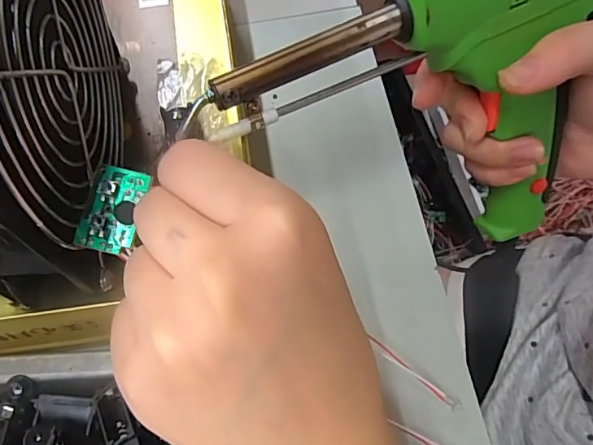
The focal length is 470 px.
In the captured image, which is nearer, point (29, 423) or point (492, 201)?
point (29, 423)

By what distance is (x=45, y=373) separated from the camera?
19.5 centimetres

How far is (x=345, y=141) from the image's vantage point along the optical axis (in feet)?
0.879

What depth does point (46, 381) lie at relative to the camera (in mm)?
194

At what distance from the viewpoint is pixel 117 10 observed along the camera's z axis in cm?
24.7

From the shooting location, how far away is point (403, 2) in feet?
0.651

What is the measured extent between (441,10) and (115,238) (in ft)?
0.489

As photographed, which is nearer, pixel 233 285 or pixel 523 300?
pixel 233 285

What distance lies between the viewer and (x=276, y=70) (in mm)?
195

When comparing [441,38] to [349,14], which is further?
[349,14]

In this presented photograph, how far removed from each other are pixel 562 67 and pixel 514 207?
0.086 m

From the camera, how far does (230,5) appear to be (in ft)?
1.038

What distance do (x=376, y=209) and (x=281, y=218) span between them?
151 mm

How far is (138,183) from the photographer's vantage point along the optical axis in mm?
156

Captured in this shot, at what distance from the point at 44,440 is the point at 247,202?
0.141 m

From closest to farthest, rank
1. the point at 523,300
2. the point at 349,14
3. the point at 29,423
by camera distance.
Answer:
the point at 29,423, the point at 349,14, the point at 523,300

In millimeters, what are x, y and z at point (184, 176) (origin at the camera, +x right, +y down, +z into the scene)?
(-32, -12, 129)

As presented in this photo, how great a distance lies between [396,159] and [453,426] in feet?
0.447

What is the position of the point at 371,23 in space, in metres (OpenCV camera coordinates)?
(0.027, -0.077, 0.200)

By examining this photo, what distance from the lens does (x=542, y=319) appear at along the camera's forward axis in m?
0.391

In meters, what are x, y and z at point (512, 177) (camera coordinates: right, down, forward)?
(0.105, -0.021, 0.255)

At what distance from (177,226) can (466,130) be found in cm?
17.5

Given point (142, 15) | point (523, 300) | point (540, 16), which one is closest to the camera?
point (540, 16)
